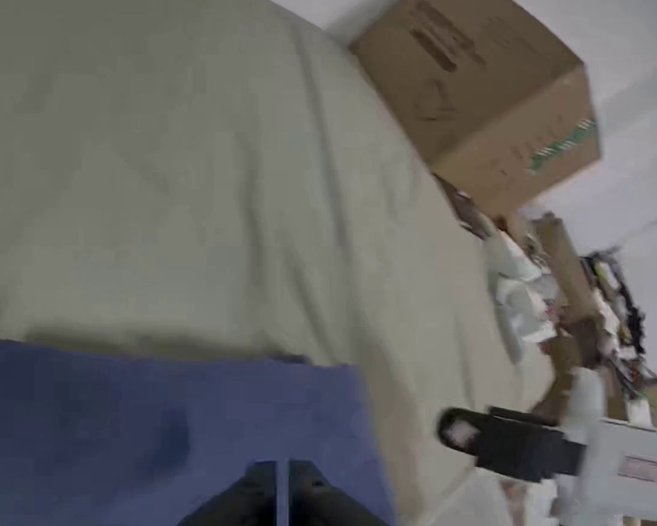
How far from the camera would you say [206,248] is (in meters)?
0.236

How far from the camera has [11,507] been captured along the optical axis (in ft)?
0.243

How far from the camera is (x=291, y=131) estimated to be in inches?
16.34

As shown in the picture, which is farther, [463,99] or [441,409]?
[463,99]

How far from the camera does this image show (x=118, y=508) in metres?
0.106

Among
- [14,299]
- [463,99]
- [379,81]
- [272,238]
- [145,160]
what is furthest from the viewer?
[379,81]

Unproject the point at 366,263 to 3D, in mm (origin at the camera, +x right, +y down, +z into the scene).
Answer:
(42, -1, 376)

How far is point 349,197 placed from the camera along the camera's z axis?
1.393ft

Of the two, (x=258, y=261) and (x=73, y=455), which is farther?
(x=258, y=261)

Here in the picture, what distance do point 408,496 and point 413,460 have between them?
0.118ft

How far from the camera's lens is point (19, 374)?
0.107 m

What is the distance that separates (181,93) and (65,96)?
123 mm

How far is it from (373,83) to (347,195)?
2.407 ft

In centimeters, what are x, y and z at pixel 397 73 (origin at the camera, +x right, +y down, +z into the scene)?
(21.4, -56.3, 91.8)

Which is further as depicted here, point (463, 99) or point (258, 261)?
point (463, 99)

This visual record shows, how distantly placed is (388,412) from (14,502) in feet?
0.941

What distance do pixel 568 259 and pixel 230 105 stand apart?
176.2 cm

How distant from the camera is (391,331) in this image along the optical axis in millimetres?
347

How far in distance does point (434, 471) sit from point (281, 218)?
29.4cm

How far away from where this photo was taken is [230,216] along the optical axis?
27.0 centimetres

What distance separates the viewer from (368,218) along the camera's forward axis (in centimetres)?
43.3

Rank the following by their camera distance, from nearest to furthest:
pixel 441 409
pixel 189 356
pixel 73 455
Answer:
pixel 73 455 < pixel 189 356 < pixel 441 409

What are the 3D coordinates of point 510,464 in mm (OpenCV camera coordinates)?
(140, 140, 200)
